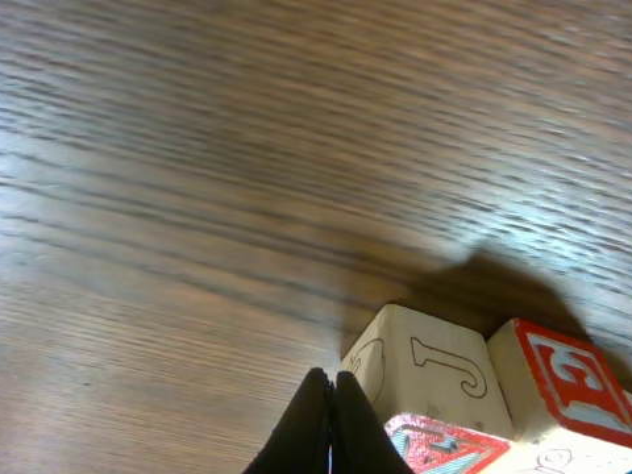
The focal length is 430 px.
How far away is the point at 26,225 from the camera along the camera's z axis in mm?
101

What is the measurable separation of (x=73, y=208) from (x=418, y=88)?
0.258 ft

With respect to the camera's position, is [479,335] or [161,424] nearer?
[479,335]

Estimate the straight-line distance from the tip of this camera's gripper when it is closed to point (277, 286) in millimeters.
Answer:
28

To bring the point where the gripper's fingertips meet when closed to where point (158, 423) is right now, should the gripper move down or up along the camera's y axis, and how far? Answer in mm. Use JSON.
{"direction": "down", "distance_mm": 30}

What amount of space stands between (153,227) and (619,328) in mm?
120

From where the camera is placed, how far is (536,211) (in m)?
0.089

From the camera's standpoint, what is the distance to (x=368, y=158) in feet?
0.280

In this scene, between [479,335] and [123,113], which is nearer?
[123,113]

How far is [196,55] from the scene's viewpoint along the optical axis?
0.076 meters

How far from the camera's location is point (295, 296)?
0.109m

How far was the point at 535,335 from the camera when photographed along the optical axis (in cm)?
10.6

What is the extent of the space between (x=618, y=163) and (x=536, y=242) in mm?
22

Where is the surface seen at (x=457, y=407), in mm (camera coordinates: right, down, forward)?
(31, 37, 91)

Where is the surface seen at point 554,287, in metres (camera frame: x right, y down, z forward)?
(0.058, 0.012, 0.102)

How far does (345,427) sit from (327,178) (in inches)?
1.86

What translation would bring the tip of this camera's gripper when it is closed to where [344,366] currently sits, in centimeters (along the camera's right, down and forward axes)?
(0.5, 0.2, 2.6)

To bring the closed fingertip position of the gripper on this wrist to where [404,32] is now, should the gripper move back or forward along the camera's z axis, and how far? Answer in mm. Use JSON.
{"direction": "back", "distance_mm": 24}

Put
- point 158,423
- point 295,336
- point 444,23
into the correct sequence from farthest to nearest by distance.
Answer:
1. point 158,423
2. point 295,336
3. point 444,23

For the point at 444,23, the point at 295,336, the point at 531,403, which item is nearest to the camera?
the point at 444,23

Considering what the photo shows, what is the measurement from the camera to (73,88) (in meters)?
0.081

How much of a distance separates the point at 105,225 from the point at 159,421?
8.2 cm

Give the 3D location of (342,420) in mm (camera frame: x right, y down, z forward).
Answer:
(5, 30, 70)

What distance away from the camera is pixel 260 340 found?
0.392ft

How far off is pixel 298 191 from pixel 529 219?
0.050 meters

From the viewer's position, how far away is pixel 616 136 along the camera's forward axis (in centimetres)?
7.9

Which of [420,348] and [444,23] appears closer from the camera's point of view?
[444,23]
